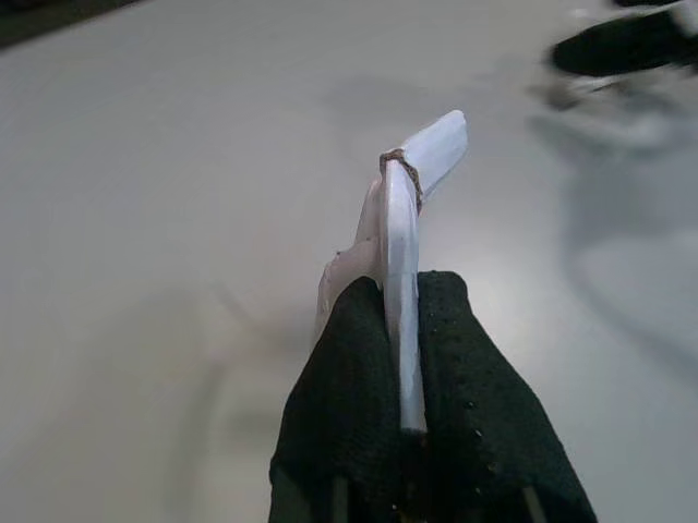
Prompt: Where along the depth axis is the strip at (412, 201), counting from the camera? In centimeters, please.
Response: 9.1 centimeters

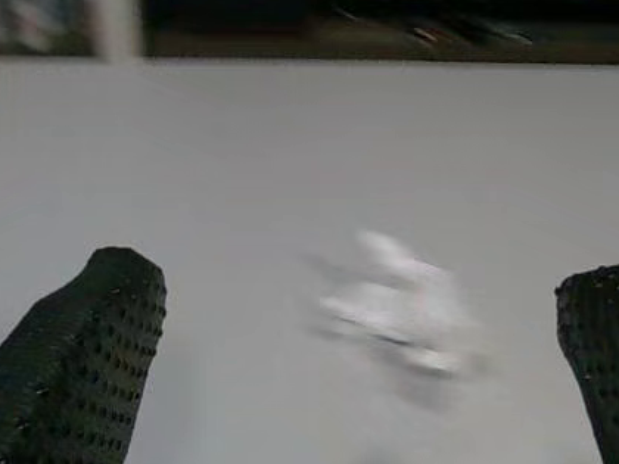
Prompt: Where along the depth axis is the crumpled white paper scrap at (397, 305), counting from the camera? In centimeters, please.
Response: 28.3 centimeters

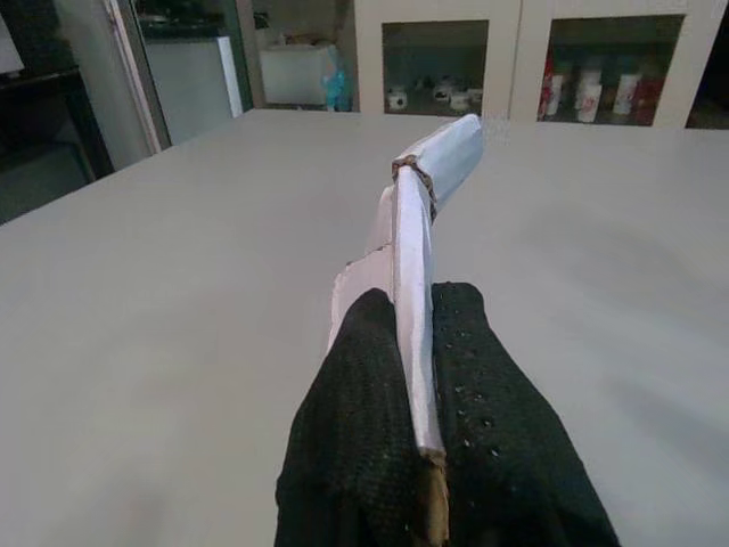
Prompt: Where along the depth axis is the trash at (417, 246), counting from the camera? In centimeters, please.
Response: 8.4 centimeters

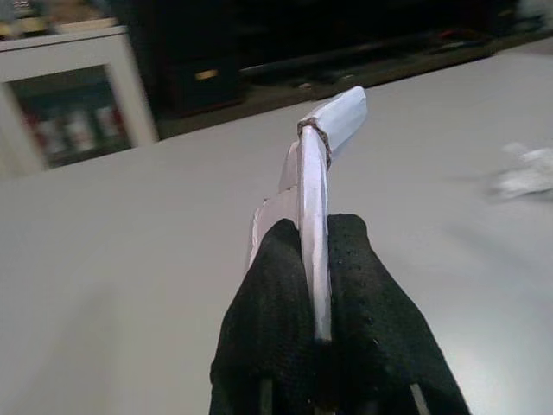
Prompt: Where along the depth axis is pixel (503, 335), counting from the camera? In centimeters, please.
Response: 22.2 centimeters

